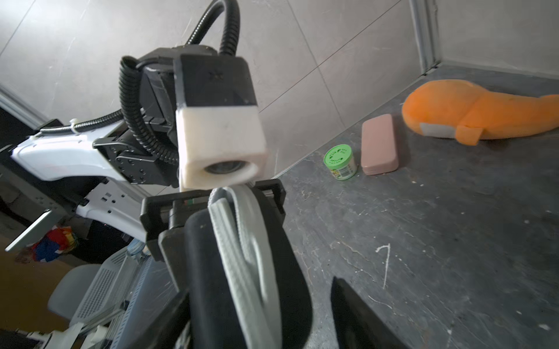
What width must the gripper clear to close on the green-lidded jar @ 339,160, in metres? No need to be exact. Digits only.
0.06

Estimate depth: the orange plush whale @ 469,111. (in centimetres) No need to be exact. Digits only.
32

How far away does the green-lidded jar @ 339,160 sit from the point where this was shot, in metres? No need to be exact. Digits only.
0.45

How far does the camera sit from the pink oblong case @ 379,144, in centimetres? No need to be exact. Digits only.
44

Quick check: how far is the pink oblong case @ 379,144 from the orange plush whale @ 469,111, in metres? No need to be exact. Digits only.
0.15

